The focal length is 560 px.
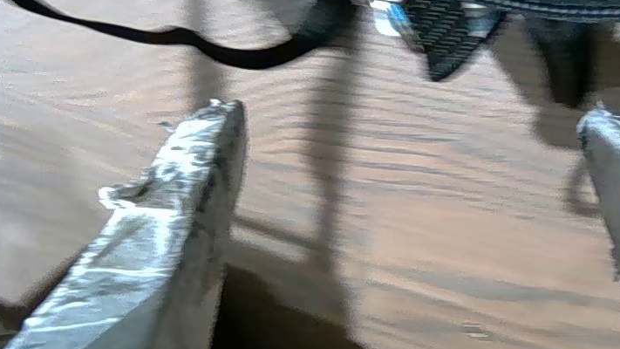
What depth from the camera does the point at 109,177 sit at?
44.9 cm

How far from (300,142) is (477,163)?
10.7 cm

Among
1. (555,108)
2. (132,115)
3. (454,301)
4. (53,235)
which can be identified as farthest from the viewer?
(53,235)

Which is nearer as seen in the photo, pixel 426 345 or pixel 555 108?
pixel 555 108

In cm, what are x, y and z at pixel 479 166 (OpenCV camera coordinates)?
(8.9, -0.4, 28.7)

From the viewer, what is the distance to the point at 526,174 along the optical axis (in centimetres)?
27.6

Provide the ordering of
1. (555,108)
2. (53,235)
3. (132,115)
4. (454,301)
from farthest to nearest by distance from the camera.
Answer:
(53,235)
(132,115)
(454,301)
(555,108)

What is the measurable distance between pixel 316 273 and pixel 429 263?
8.4 cm

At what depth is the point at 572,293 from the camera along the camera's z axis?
11.48 inches

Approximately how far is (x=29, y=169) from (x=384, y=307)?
329 mm

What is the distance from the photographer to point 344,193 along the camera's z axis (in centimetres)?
33.9

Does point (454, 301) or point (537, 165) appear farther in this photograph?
point (454, 301)

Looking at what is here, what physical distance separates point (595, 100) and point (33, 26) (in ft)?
1.228

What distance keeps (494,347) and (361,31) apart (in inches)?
8.00

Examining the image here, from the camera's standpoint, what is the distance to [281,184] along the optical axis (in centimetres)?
36.1

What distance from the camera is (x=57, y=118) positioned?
450mm

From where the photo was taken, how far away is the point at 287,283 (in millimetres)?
400

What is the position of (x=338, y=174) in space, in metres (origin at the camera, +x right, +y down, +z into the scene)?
(0.018, 0.000, 0.336)

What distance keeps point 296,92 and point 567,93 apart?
0.148 meters

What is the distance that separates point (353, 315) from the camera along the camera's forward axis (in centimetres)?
38.2

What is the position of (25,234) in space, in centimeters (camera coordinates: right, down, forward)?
(-26.4, 5.6, 55.8)

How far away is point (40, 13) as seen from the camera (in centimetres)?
40.7

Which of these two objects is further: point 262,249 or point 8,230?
point 8,230
